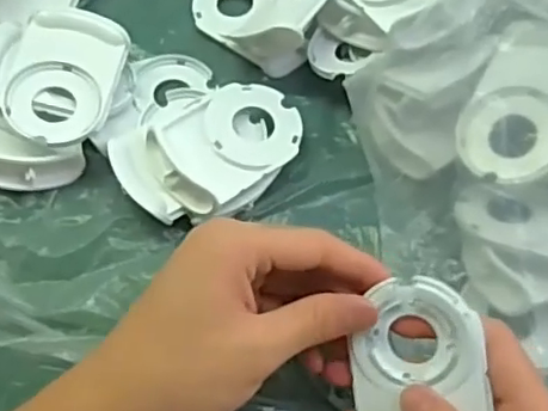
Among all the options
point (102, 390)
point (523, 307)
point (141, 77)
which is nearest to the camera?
point (102, 390)

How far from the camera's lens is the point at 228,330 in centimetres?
27.6

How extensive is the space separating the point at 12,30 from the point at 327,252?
243mm

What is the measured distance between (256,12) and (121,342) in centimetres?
25.1

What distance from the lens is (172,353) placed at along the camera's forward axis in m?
0.272

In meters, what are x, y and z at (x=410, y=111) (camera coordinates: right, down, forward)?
(0.075, -0.052, 0.398)

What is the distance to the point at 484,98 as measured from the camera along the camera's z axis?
37.5 cm

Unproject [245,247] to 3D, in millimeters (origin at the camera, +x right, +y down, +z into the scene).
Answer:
(-11, 17, 284)

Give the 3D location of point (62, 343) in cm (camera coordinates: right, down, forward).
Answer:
(-10.3, 6.7, 35.0)

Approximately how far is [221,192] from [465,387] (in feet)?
0.502

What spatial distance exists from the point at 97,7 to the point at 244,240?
9.83 inches

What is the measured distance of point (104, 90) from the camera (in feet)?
1.314

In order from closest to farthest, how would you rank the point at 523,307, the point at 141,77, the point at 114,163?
the point at 523,307
the point at 114,163
the point at 141,77

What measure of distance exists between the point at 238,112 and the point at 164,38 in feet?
0.284

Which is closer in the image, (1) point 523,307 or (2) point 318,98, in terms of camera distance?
(1) point 523,307

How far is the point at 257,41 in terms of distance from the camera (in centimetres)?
42.0

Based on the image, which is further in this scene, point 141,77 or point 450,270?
point 141,77

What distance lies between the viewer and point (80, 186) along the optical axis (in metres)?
0.406

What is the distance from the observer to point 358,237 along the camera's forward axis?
0.394 metres

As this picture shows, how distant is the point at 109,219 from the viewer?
388 millimetres

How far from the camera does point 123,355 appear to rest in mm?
276

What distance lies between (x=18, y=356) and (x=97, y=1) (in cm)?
24.0
